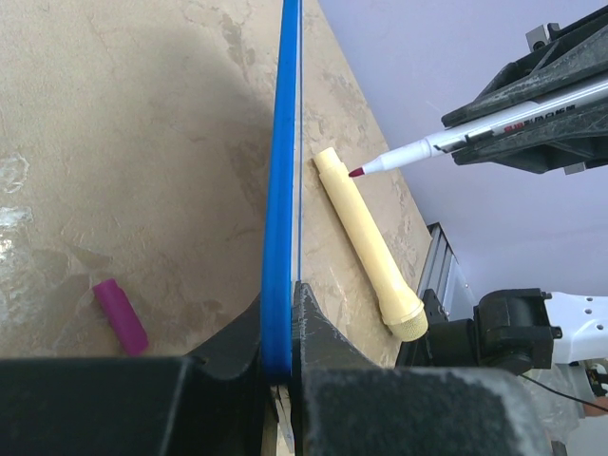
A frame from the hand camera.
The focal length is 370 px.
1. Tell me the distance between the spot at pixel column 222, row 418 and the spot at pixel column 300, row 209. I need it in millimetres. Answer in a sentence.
The 3D distance between the spot at pixel column 222, row 418 and the spot at pixel column 300, row 209 comes to 319mm.
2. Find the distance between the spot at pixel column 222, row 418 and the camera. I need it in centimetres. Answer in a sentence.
The estimated depth of the spot at pixel column 222, row 418 from the camera is 4.7cm.
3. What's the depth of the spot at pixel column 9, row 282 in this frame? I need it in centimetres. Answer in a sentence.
The distance from the camera to the spot at pixel column 9, row 282 is 16.2cm.
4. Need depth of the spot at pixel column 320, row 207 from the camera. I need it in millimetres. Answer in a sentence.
In this image, the depth of the spot at pixel column 320, row 207 is roughly 395mm.
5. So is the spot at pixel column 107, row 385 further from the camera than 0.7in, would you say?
yep
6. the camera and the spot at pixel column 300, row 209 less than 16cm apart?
nope
